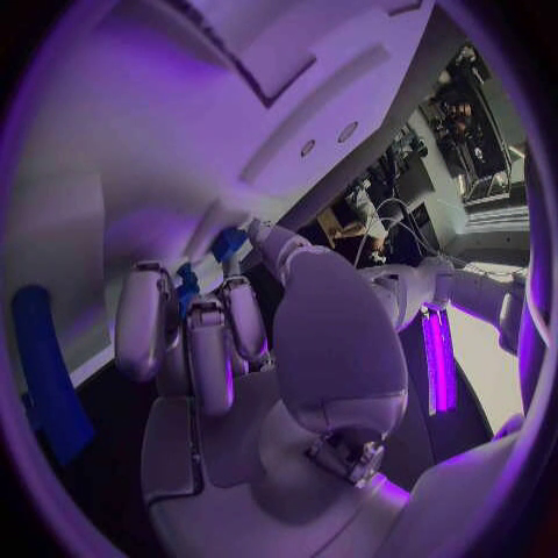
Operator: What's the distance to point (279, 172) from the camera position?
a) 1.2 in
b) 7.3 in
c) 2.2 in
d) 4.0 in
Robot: d
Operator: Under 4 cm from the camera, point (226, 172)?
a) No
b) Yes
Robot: a
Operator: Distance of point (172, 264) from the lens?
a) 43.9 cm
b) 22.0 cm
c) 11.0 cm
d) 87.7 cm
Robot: c
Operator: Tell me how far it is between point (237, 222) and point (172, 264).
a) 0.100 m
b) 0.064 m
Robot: b
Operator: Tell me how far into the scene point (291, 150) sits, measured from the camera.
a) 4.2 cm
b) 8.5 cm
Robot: b
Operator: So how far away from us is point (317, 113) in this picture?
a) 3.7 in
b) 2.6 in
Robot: b
